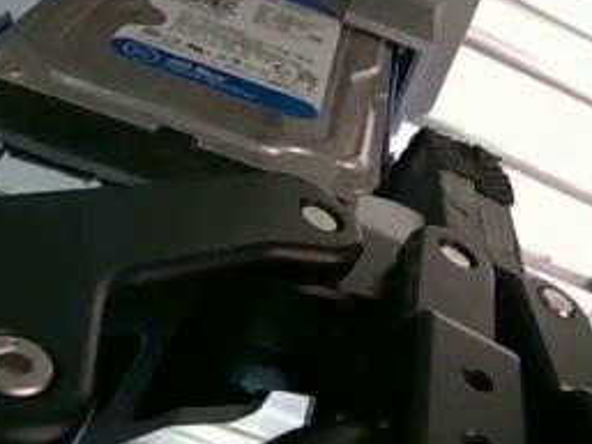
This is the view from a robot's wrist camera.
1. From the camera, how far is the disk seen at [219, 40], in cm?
Approx. 27.4 cm.
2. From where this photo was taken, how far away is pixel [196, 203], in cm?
Approx. 11.0 cm.
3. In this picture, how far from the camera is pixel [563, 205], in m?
Approx. 0.391 m.
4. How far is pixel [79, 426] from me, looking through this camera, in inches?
Approx. 3.0 in.
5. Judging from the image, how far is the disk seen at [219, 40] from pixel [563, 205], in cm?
Approx. 18.7 cm.
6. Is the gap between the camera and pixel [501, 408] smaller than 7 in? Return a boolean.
True
